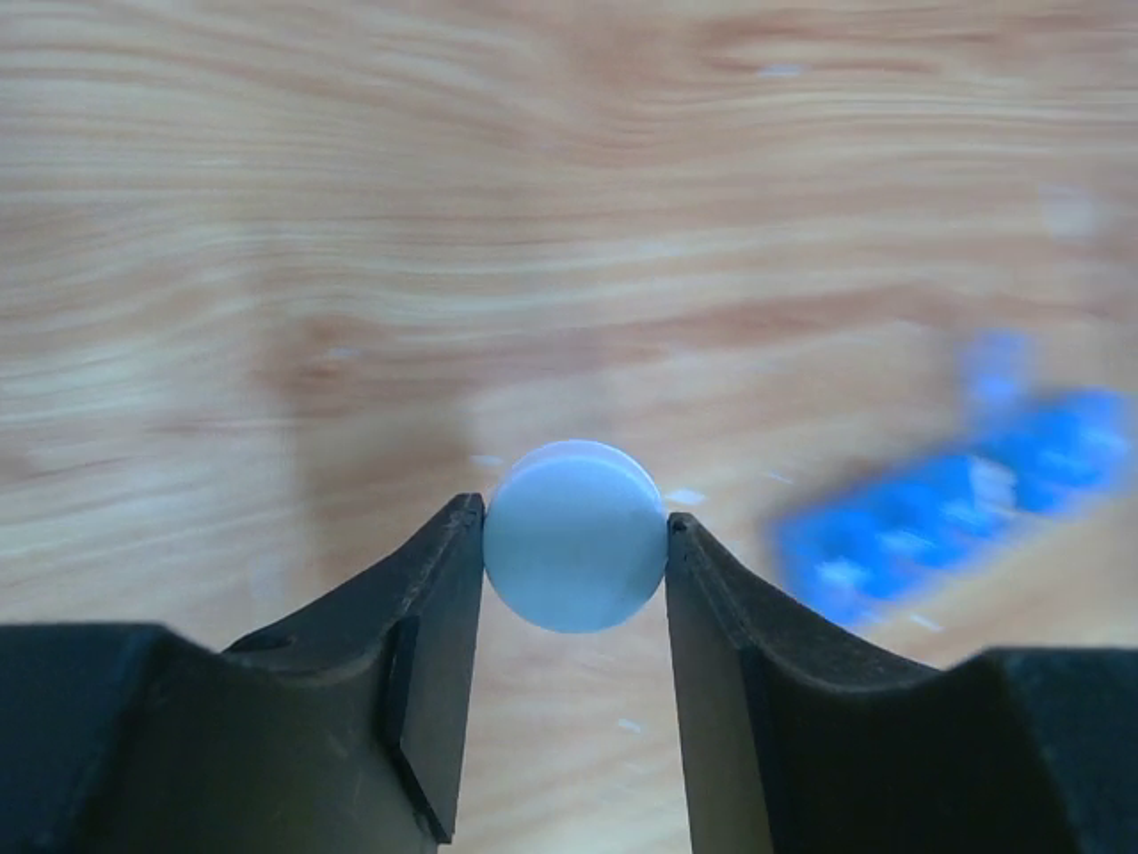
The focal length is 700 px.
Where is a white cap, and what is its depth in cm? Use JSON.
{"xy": [575, 534], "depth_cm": 14.0}
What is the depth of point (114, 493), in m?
0.172
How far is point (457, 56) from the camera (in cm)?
19.6
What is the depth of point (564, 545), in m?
0.141
